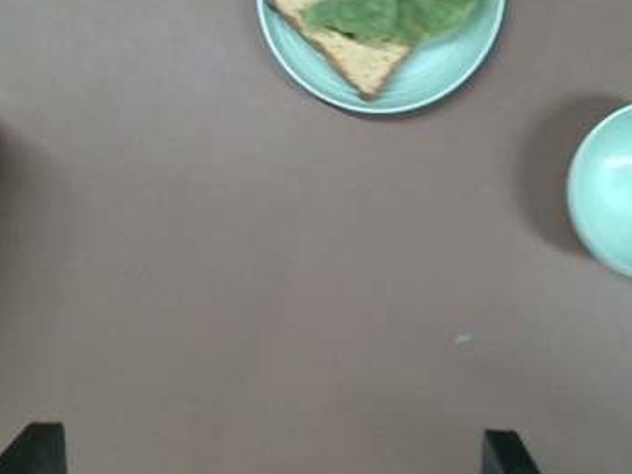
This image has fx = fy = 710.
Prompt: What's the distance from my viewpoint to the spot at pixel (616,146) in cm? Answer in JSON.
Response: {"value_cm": 55.9}

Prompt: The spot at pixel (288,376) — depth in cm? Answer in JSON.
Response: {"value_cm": 60.3}

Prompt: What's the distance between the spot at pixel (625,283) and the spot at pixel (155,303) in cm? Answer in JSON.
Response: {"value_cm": 39.3}

